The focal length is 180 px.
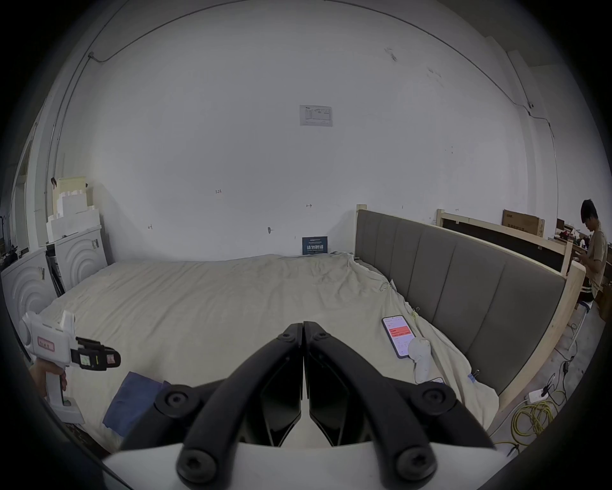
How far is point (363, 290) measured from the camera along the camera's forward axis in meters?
0.703

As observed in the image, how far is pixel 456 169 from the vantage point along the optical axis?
123.2cm

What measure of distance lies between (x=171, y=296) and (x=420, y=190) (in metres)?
1.794

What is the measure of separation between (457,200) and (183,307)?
2192 mm

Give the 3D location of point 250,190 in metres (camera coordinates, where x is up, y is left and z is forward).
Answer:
(0.361, 0.366, 1.116)

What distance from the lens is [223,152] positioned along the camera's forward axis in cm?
102.3

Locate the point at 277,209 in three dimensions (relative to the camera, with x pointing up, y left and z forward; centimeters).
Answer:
(23.6, 18.8, 117.2)

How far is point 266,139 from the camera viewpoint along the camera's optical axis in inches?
40.84

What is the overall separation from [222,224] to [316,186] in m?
0.690

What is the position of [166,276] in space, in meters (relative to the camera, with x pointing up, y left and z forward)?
(-0.178, 0.814, 0.846)

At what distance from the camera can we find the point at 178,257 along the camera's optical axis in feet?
3.820

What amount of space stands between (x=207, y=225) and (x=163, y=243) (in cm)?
43.6

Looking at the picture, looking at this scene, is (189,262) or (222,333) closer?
(222,333)

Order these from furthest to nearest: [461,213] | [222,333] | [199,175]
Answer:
[461,213] → [199,175] → [222,333]

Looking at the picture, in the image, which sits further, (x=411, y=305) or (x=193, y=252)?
(x=193, y=252)

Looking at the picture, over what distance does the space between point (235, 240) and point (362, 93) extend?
143.5cm

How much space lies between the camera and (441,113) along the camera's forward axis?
1.069m

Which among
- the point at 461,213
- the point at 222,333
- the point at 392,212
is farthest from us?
the point at 461,213

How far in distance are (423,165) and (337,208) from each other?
858mm

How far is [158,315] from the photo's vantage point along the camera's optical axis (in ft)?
1.662

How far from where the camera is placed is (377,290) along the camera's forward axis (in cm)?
68.8

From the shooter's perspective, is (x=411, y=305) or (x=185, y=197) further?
(x=185, y=197)

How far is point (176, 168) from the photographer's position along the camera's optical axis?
999mm
